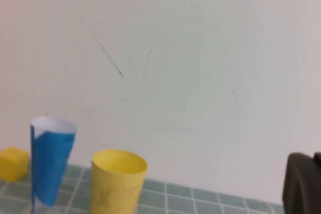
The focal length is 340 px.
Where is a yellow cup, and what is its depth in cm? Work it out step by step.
Position in the image: (118, 182)
Edges: (91, 181), (144, 182)
Size in pixels = √((144 − 91)² + (182 − 181)²) = 53 px
Real size ≈ 7.4 cm
Depth = focal length × real size ÷ size in pixels = 340 × 7.4 ÷ 53 = 47.5 cm
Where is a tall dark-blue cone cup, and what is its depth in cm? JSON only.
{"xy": [49, 160], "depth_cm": 43.5}
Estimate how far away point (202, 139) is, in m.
0.639
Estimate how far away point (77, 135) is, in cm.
62.2
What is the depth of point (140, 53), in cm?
59.5
